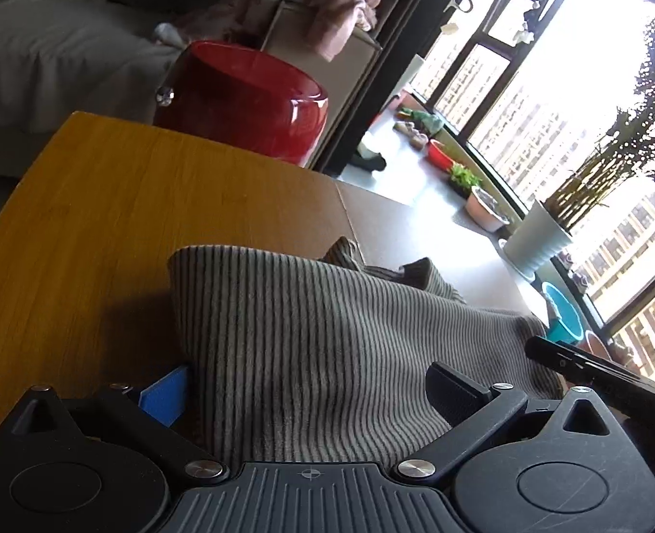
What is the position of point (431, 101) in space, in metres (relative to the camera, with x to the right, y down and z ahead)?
(1.067, -1.668, 3.282)

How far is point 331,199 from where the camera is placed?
0.34 metres

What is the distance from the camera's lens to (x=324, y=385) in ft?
0.51

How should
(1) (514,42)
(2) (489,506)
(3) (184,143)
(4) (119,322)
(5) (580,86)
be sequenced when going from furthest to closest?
(1) (514,42), (5) (580,86), (3) (184,143), (4) (119,322), (2) (489,506)

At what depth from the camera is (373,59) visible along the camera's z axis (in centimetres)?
70.6

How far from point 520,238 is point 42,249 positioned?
2.05 m

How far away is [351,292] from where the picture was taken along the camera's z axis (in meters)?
0.19

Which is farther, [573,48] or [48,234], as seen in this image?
[573,48]

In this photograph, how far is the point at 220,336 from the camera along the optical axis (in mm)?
146

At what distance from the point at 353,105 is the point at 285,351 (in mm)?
1003

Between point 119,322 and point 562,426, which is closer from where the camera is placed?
point 562,426

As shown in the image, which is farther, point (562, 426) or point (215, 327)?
point (215, 327)

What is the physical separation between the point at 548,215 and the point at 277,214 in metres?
1.81

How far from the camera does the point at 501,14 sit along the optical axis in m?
2.44

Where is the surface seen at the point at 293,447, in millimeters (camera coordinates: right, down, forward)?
(-14, 77, 139)

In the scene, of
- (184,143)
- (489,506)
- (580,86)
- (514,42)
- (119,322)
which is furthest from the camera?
(514,42)

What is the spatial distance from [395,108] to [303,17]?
9.929ft

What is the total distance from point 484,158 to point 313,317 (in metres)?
2.92

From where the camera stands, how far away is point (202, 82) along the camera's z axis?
0.39 m

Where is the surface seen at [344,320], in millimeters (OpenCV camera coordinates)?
(8, 26, 173)

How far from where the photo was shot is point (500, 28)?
2.48 meters

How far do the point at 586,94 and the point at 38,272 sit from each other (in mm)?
2845

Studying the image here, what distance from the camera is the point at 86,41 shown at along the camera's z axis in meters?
0.54
